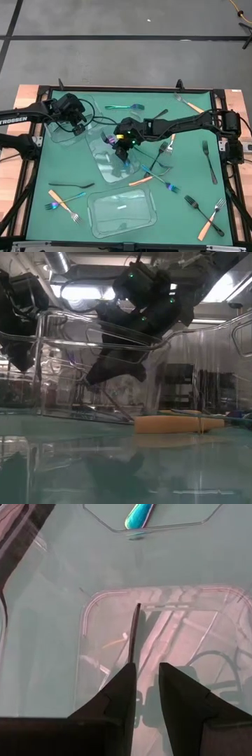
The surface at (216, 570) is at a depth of nineteen centimetres.
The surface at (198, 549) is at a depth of twenty centimetres.
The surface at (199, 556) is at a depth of twenty centimetres.
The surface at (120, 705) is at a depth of six centimetres.
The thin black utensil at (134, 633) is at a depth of nineteen centimetres.
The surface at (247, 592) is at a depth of eighteen centimetres.
